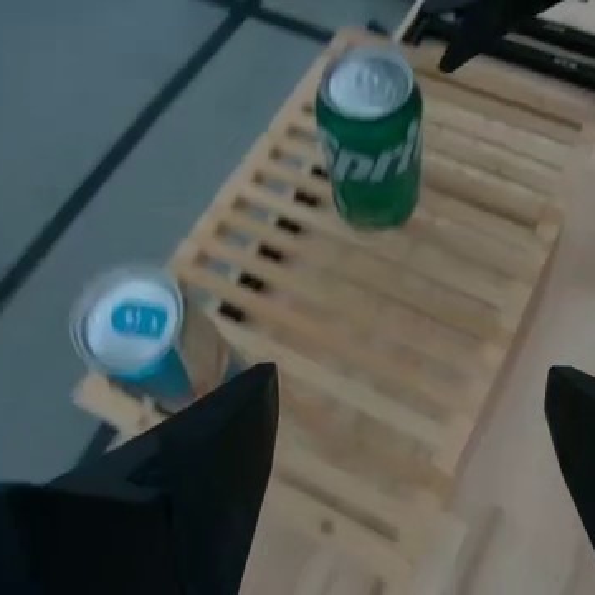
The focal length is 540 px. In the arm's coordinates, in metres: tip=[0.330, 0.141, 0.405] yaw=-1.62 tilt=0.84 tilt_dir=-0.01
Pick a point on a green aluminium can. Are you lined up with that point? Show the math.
Green aluminium can: pixel (367, 104)
Where the gripper would land if lowered straight down: (415, 524)
Gap right in the image ≈ -0.020 m
Gap up in the image ≈ 0.205 m
Image right, in the arm's axes = (cos(yaw), sin(yaw)) = (cos(-1.62), sin(-1.62)) = (-0.049, -0.999)
Image up, in the arm's axes = (-sin(yaw), cos(yaw)) = (0.999, -0.049)
Move = gap right * image right + gap up * image up = -0.020 * (-0.049, -0.999) + 0.205 * (0.999, -0.049) = (0.206, 0.010) m
New position = tip + move = (0.330, 0.141) + (0.206, 0.010) = (0.536, 0.151) m
Length of the move = sqrt(0.206^2 + 0.010^2) = 0.206 m
Lined up (within 0.02 m)? 0.206 >= 0.02, so no
